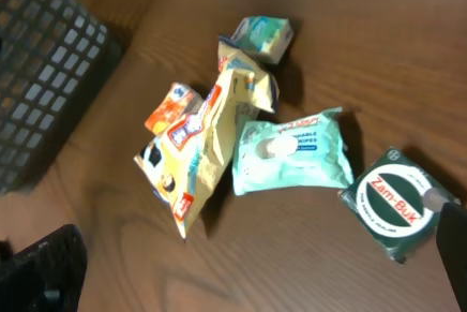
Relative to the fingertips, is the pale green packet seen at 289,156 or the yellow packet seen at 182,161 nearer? The pale green packet
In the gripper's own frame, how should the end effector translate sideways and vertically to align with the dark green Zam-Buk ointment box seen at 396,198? 4.3 inches to the right, 3.6 inches down
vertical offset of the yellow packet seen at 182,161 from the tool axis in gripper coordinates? 4.3 inches down
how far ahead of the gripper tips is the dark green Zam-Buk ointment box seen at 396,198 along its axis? 5.5 inches
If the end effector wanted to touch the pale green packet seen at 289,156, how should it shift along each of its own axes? 1.4 inches to the right, 3.5 inches down, 7.8 inches forward
